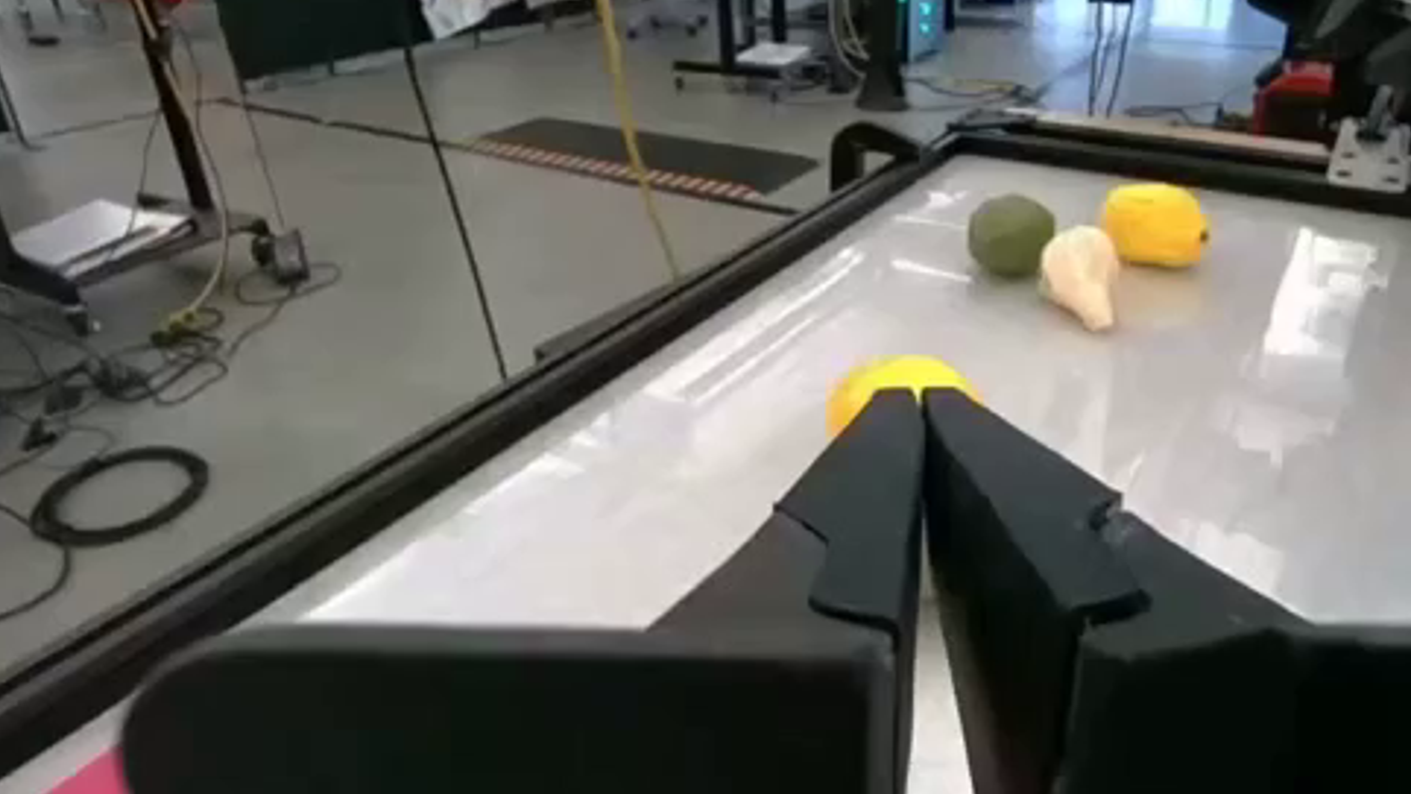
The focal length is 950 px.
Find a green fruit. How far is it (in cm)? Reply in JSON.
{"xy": [1011, 224], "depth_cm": 55.6}
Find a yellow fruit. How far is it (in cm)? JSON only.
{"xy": [1154, 224], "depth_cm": 56.8}
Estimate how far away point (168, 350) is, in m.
2.319
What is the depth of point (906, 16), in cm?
485.1
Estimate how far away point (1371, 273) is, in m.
0.568
